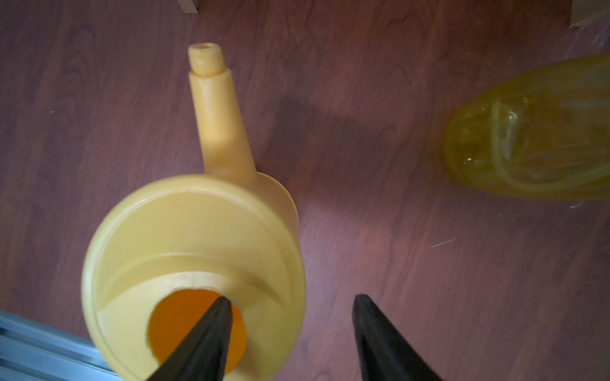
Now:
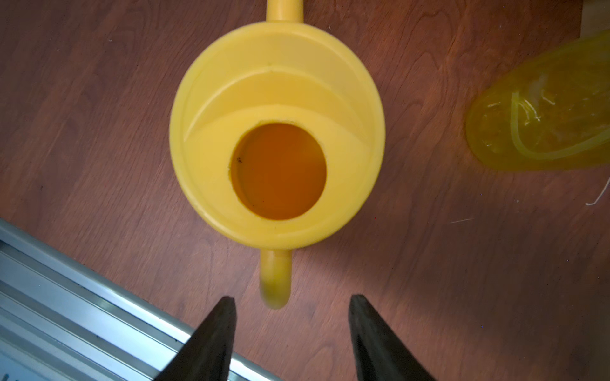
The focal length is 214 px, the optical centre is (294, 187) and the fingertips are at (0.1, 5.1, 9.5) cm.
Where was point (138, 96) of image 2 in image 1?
[97, 169]
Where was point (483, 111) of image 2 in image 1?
[463, 125]
